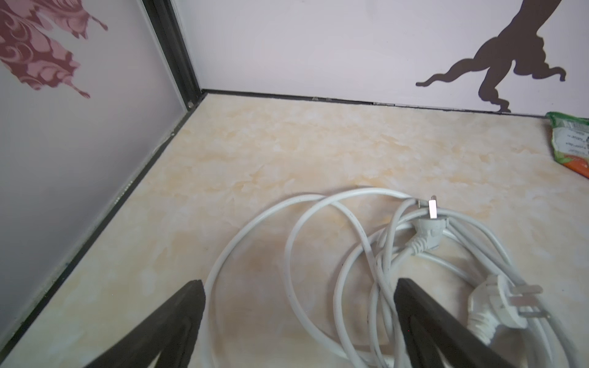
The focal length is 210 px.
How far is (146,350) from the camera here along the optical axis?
6.2 cm

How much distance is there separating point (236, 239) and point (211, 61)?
0.35 metres

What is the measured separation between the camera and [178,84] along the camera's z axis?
0.41 meters

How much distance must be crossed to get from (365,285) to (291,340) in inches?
3.06

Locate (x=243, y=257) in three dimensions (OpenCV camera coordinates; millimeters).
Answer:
(-54, 77, 205)

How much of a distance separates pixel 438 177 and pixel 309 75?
0.28m

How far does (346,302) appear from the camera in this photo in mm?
180

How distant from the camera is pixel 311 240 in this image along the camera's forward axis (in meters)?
0.22

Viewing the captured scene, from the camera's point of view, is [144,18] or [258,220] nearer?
[258,220]

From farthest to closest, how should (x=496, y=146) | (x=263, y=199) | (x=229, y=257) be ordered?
(x=496, y=146) > (x=263, y=199) > (x=229, y=257)

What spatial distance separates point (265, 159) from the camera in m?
0.29

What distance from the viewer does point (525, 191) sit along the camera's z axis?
0.27 m

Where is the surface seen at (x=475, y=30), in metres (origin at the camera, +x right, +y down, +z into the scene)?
(0.294, -0.222, 0.338)

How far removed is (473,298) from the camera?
172mm

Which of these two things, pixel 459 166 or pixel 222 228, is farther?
pixel 459 166

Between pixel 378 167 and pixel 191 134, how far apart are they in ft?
0.95

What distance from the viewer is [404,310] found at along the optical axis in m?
0.09
